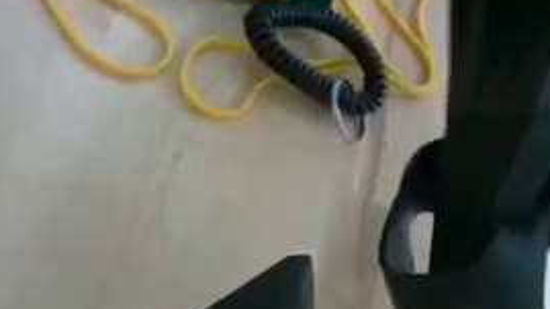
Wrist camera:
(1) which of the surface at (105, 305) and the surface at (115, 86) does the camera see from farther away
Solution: the surface at (115, 86)
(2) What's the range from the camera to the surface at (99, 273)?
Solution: 19.0 cm
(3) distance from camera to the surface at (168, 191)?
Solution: 21.0 cm
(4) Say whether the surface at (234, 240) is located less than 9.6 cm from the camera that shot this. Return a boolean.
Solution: false
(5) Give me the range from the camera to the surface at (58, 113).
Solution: 20.6 cm
